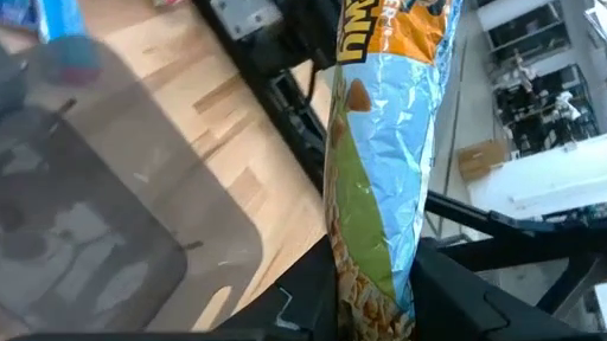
Q: Compute the depth of the point at [592, 33] in camera coordinates.
A: 413.3 cm
Q: Compute the depth of the point at [436, 310] in camera coordinates.
A: 6.9 cm
Q: Compute the depth of the point at [318, 24] in camera coordinates.
A: 39.9 cm
Q: Compute the depth of the point at [545, 141] in camera coordinates.
A: 445.0 cm
Q: Compute the depth of the point at [112, 188] in camera coordinates.
A: 31.2 cm
Q: Compute the depth of the point at [94, 330] in camera coordinates.
A: 27.1 cm
Q: Checking: how far is the point at [538, 168] from my camera right now?
A: 337.3 cm
